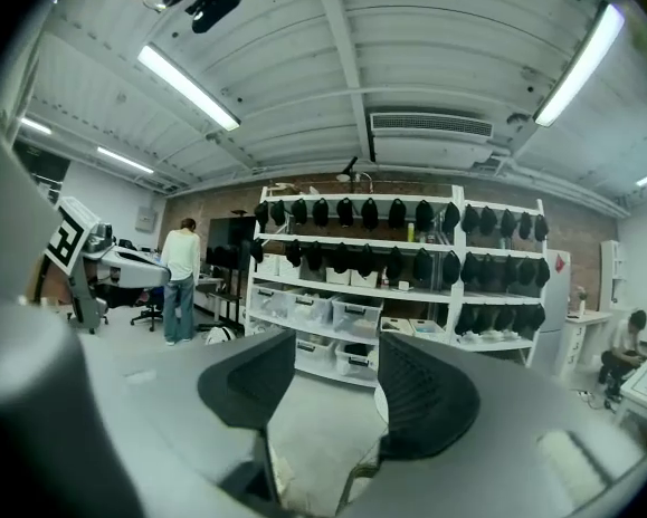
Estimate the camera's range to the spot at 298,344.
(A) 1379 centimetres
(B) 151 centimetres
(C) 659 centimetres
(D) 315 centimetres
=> B
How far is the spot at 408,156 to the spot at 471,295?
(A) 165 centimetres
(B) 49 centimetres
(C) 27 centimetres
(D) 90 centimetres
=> A
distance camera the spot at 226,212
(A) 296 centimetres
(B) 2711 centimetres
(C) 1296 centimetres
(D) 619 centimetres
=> A
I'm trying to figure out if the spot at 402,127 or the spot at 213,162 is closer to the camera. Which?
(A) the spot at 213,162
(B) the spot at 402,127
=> B
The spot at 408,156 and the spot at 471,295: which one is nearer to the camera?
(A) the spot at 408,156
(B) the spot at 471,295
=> B
